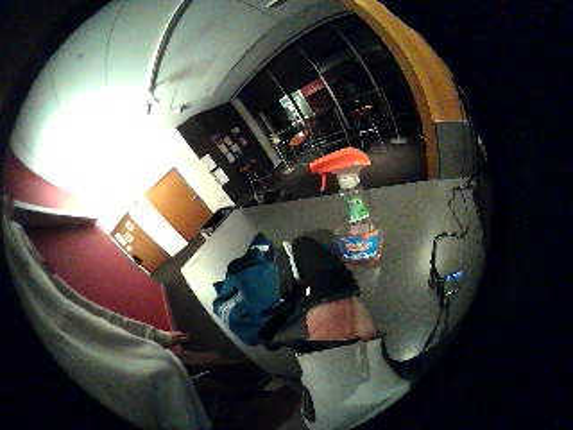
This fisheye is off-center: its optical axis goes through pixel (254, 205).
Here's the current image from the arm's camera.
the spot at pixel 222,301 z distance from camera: 0.405 meters
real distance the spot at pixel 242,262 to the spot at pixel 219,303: 0.173 meters
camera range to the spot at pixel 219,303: 0.402 meters
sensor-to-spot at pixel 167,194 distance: 3.451 meters
